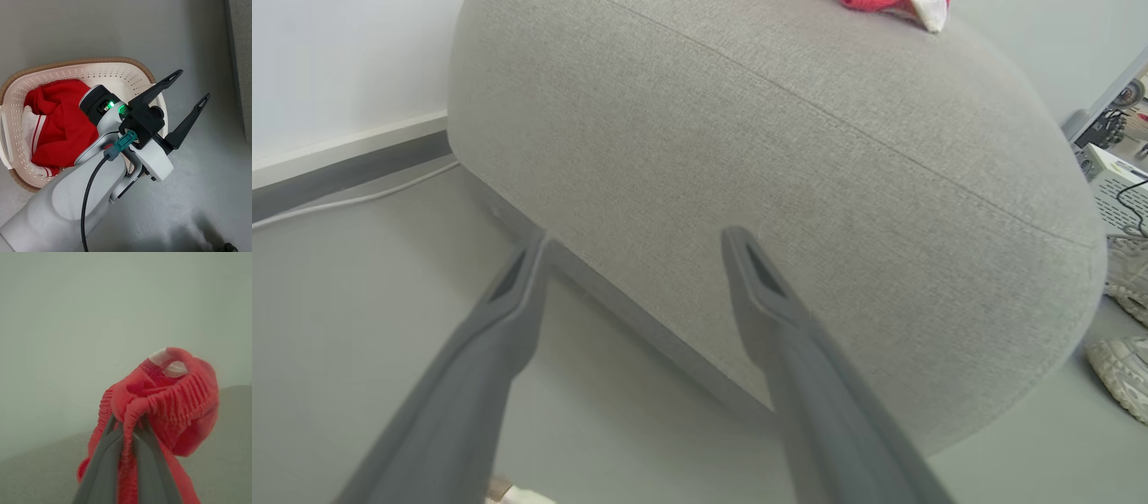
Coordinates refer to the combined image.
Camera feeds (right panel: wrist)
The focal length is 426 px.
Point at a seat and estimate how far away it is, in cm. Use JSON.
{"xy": [766, 139], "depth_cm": 27.2}
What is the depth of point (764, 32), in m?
0.301
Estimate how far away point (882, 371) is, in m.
0.269
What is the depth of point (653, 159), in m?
0.310
